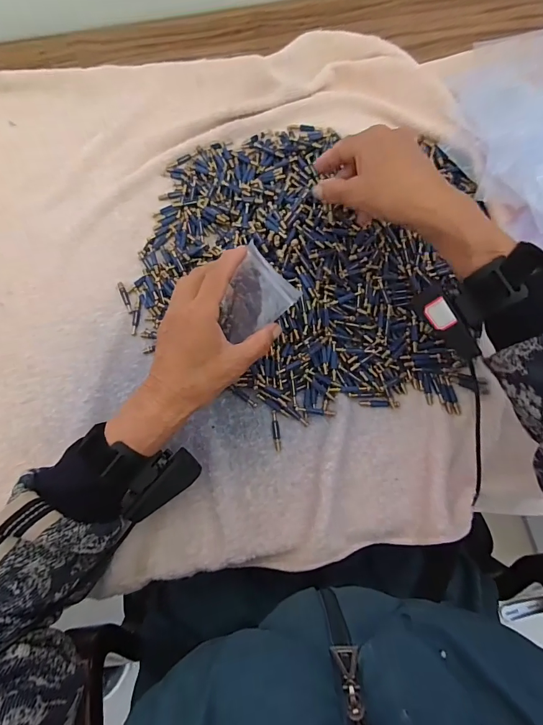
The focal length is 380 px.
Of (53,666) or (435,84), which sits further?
(435,84)

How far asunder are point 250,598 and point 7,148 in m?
0.597

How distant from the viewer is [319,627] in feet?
0.789

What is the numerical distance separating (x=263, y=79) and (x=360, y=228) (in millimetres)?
237

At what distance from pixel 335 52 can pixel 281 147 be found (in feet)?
0.493

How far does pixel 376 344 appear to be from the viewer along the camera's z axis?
15.22 inches

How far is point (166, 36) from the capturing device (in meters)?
0.541

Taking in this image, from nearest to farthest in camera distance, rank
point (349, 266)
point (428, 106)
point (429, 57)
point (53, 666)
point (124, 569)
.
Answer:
1. point (53, 666)
2. point (124, 569)
3. point (349, 266)
4. point (428, 106)
5. point (429, 57)

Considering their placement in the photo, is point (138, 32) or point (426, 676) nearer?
point (426, 676)

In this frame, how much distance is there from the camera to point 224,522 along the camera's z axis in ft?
1.160

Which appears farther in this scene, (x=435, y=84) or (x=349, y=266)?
(x=435, y=84)

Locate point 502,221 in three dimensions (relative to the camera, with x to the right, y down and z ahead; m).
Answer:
(0.258, -0.157, 0.422)

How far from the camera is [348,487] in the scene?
0.360 metres

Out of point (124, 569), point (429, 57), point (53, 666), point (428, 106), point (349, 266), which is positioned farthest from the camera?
point (429, 57)

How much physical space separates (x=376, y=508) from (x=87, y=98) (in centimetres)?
59.3

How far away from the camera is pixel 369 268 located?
40.6 centimetres

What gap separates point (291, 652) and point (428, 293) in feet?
0.906

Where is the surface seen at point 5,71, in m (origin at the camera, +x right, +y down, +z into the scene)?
(-0.346, -0.378, 0.490)

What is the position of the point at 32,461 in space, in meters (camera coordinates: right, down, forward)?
(-0.235, 0.097, 0.370)

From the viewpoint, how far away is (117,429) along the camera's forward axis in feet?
0.987

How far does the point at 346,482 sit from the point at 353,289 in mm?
197

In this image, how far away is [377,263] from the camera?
16.13 inches

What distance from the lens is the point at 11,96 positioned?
0.482 metres
